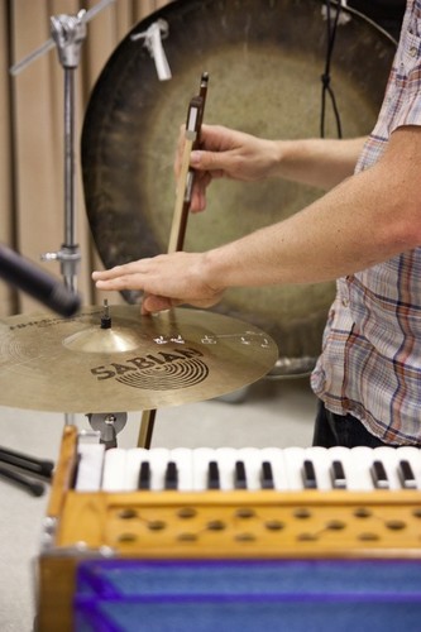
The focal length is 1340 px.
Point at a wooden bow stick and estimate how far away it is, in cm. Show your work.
Location: (181, 211)
Opposite edges: (143, 446), (204, 72)
Span in pixels = √((204 − 143)² + (446 − 72)²) = 379 px
Physical span ≈ 55.0 cm
Distance from the camera = focal length × physical span ÷ span in pixels = 1340 × 55.0 ÷ 379 = 194.5 cm
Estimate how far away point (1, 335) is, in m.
1.823
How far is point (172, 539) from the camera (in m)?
1.203
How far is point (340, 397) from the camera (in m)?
1.825
